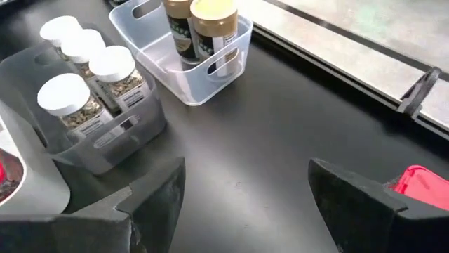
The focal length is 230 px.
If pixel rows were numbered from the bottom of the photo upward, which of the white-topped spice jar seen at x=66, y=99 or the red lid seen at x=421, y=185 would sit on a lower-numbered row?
the red lid
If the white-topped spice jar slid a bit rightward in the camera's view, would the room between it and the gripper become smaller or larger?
smaller
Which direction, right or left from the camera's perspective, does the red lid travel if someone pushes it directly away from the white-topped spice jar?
right
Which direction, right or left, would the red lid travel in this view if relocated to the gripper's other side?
left
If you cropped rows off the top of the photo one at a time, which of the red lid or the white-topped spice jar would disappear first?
the white-topped spice jar
